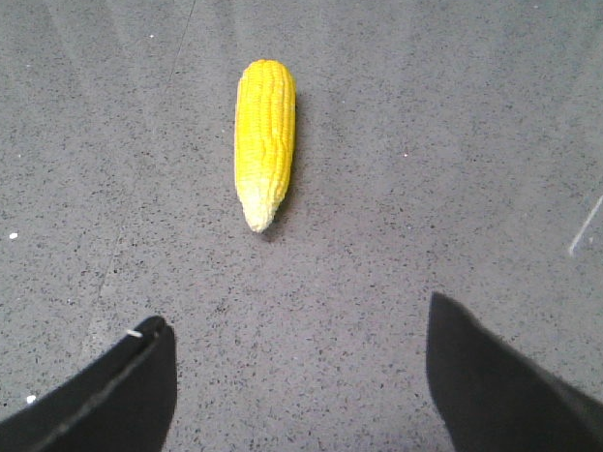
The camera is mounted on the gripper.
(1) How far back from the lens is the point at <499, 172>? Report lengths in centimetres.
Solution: 40.0 cm
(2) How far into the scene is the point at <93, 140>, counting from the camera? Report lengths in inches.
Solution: 16.7 in
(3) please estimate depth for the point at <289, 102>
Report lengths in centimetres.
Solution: 40.0 cm
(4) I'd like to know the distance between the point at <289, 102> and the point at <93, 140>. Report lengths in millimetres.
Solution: 180 mm
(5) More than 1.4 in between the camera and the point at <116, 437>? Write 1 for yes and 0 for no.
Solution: 1
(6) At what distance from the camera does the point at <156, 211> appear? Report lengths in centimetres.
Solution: 37.2 cm
